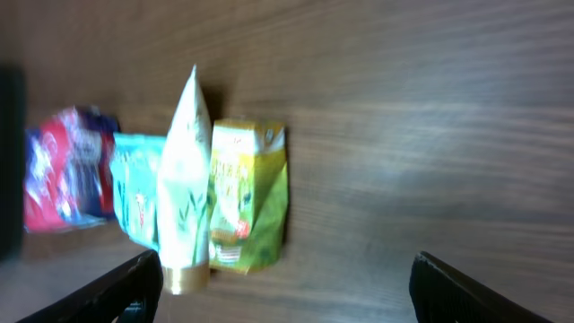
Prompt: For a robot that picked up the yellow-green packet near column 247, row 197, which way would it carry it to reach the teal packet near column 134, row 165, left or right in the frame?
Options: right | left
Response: left

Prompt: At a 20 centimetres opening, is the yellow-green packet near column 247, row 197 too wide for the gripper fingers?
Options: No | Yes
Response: No

